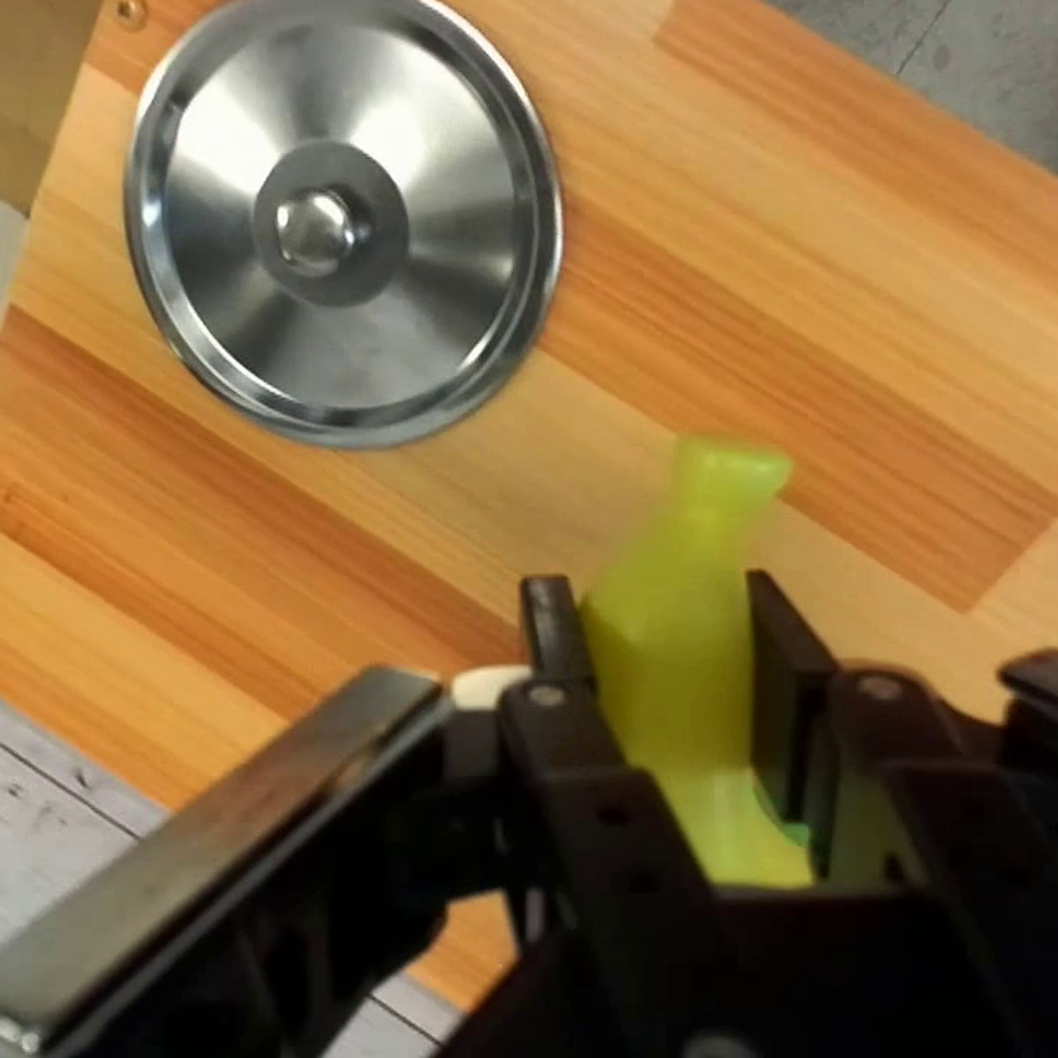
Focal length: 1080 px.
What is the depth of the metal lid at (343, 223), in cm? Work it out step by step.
Physical span ≈ 9.8 cm
Endpoints: (127, 223), (559, 223)
Span in the image = 559 - 127 = 432 px
Depth = focal length · physical span / span in the image = 1080 · 9.8 / 432 = 24.5 cm
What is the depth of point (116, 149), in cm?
24.5
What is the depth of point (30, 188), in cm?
36.0
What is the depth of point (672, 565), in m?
0.159
